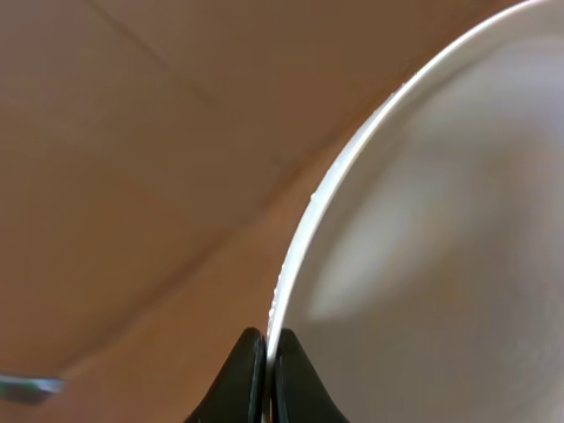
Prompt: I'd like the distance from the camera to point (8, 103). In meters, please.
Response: 0.426 meters.

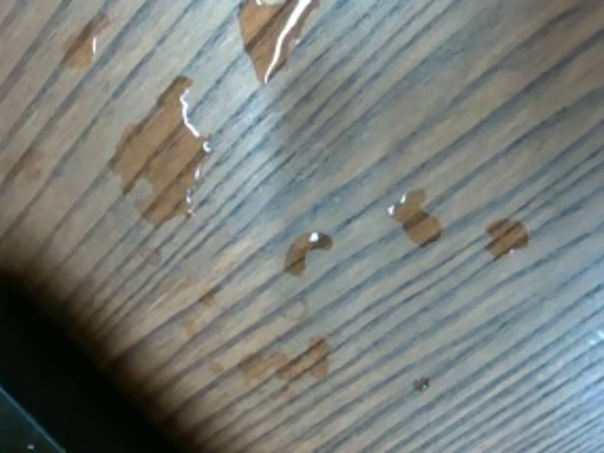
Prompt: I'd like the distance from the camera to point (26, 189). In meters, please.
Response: 0.222 meters.

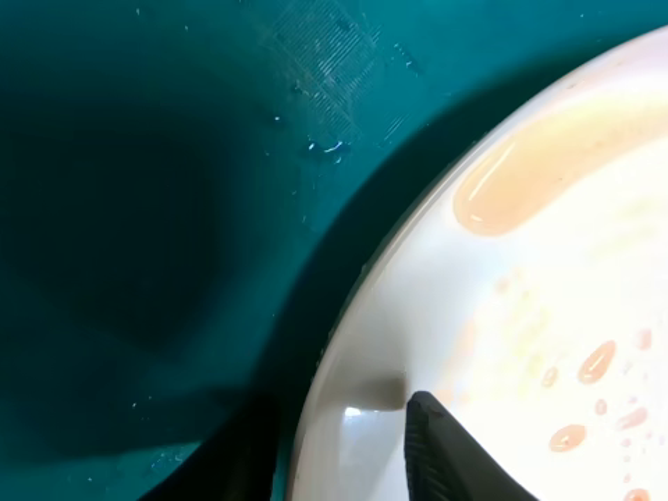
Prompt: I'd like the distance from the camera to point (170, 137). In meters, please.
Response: 0.078 meters.

